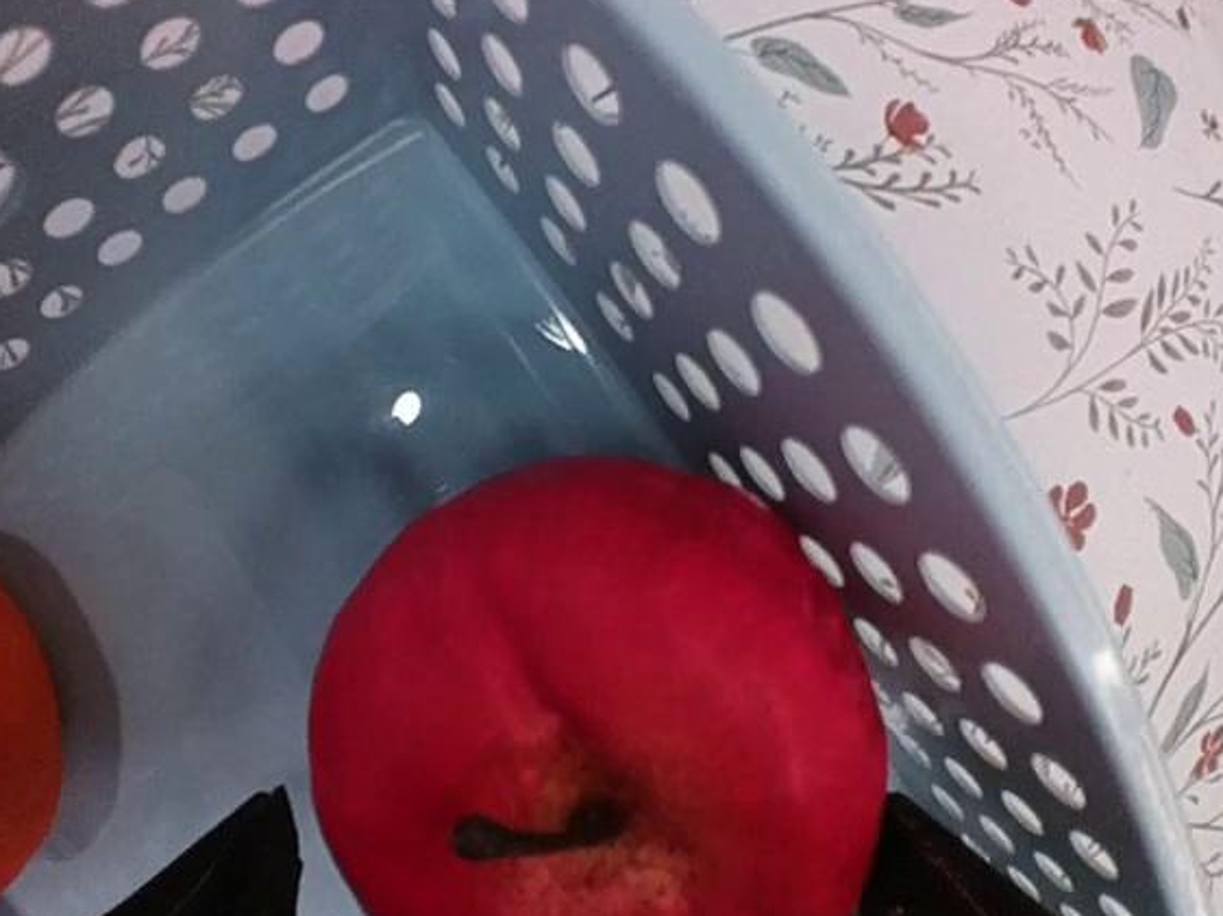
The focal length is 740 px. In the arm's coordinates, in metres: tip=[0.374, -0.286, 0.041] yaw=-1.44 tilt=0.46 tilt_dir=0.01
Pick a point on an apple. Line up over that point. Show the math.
Apple: at (595, 692)
Spot straight below the gripper: (578, 840)
Error right in the picture ≈ 0.001 m
Error up in the picture ≈ 0.029 m
Picture right, in the arm's axes = (cos(yaw), sin(yaw)) = (cos(-1.44), sin(-1.44)) = (0.130, -0.991)
Picture up, in the arm's axes = (-sin(yaw), cos(yaw)) = (0.991, 0.130)
Move = error right × picture right + error up × picture up = 0.001 × (0.130, -0.991) + 0.029 × (0.991, 0.130) = (0.029, 0.003) m
Goal = tip + move = (0.374, -0.286) + (0.029, 0.003) = (0.403, -0.283) m
Length of the move = √(0.029² + 0.003²) = 0.029 m
Lined up before the move (within 0.02 m)? 0.029 ≥ 0.02, so no
